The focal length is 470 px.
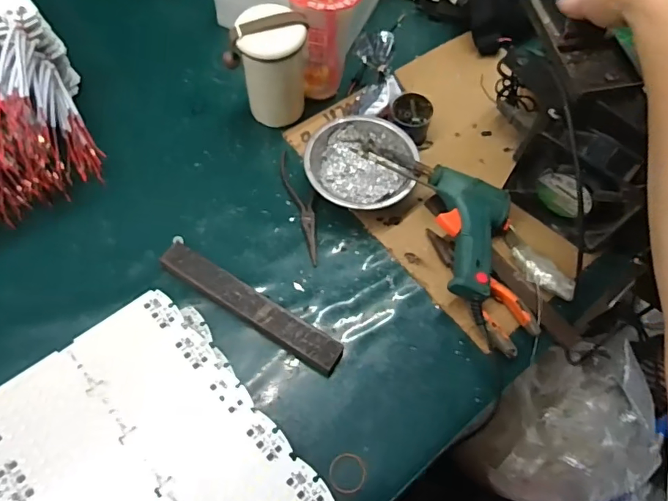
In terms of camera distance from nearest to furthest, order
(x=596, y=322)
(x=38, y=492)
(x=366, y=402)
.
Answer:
(x=38, y=492)
(x=366, y=402)
(x=596, y=322)

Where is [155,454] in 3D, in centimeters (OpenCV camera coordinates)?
(-14.0, 16.1, 37.0)

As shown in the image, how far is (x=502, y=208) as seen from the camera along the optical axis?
509 millimetres

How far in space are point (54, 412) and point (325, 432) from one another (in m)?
0.223

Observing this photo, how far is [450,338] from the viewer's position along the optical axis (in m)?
0.478

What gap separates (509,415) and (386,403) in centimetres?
24.8

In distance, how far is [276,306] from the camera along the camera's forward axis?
1.559ft

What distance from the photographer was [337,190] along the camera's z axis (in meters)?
0.547

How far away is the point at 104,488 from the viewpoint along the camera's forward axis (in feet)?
1.153

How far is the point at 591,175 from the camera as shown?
0.459 m

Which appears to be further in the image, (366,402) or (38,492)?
(366,402)

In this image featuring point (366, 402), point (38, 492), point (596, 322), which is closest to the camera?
point (38, 492)

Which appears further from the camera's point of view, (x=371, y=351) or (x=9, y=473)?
(x=371, y=351)

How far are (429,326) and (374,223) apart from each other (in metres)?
0.134

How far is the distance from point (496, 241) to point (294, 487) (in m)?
0.332

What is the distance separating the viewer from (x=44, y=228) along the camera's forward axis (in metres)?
0.510

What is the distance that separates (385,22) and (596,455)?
0.667 meters

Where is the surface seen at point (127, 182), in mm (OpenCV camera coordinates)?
(-239, -78, 544)

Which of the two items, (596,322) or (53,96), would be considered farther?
(596,322)

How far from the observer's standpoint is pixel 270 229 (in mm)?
529

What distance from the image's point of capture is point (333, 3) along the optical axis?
502mm

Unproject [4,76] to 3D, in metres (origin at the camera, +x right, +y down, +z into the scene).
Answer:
(-0.320, -0.169, 0.457)

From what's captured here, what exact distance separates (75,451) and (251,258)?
0.236 m
